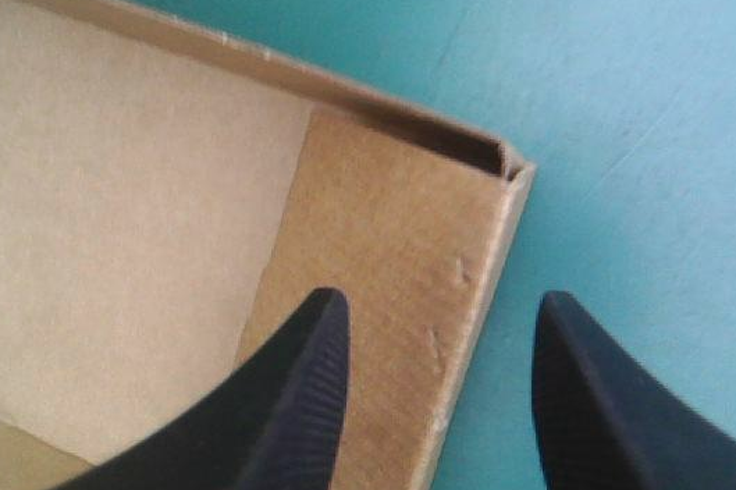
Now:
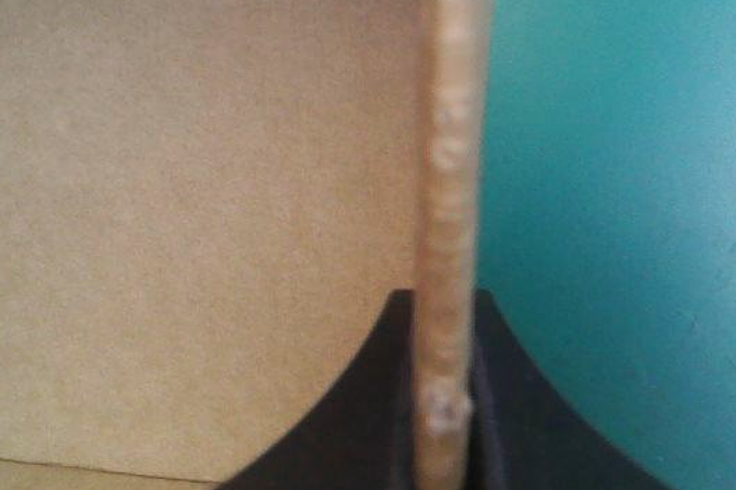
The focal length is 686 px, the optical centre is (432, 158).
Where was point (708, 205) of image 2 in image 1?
[414, 16]
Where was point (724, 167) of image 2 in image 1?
out of view
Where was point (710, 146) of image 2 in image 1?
out of view
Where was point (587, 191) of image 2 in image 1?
[294, 7]
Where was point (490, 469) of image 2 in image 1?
on the gripper
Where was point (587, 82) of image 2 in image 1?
out of view
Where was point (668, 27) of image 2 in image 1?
out of view
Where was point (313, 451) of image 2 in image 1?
on the gripper
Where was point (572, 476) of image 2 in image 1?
on the gripper
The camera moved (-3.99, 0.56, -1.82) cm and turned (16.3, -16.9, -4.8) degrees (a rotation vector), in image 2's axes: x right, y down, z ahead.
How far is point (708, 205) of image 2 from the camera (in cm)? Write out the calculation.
In image 1: (414, 16)
Lens distortion: small
Without the rotation = (414, 16) rotated by (-16.3, 16.9, 4.8) degrees = (625, 221)
Parallax in x = 625 - 708 = -83 px
Pixels from centre = 625 - 432 = 193 px
Depth = (focal length * move right - pixels from centre * move ahead) / parallax = (686 * (-3.99) - 193 * (-1.82)) / (-83) = (-2737.14 - (-351.26)) / (-83) = -2385.88 / (-83) = 28.7 cm
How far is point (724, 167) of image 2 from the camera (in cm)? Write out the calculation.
In image 1: out of view, so can't triangulate
Estimated depth ~ 29.7 cm
